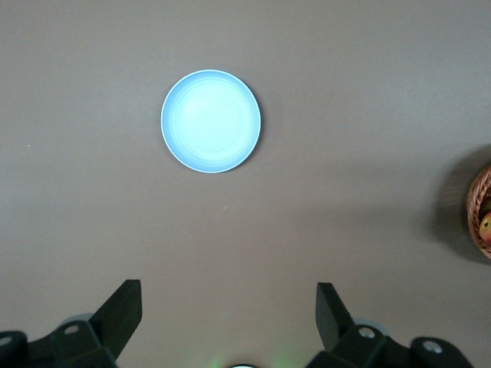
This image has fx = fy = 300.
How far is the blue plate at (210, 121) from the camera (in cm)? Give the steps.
Actual size ≈ 19.9 cm
Edge pixels: (210, 70), (210, 172)
Size in pixels = 172 − 70 = 102 px
Distance from the camera = focal length × actual size / size in pixels = 300 × 19.9 / 102 = 58.5 cm
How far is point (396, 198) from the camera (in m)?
0.603
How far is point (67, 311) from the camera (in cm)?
72.0
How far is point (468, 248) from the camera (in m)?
0.608
